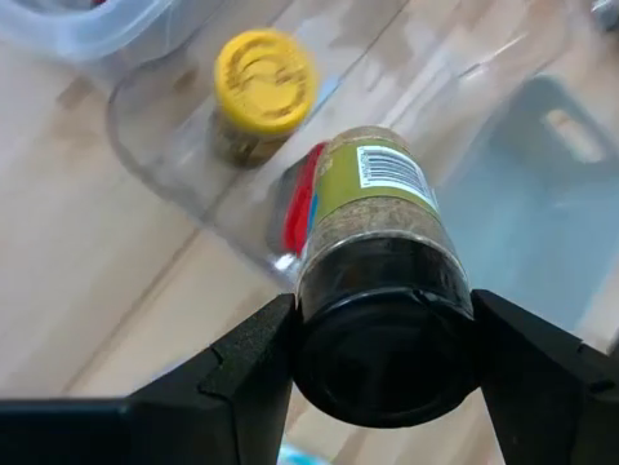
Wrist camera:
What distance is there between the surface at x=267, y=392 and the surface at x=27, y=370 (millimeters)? 267
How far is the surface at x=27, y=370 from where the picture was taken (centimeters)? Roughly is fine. 28
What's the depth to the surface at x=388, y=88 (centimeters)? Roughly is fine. 33
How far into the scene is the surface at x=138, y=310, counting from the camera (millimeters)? 291
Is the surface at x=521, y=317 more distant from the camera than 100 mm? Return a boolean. False
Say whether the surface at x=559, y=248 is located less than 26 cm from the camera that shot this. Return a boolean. False
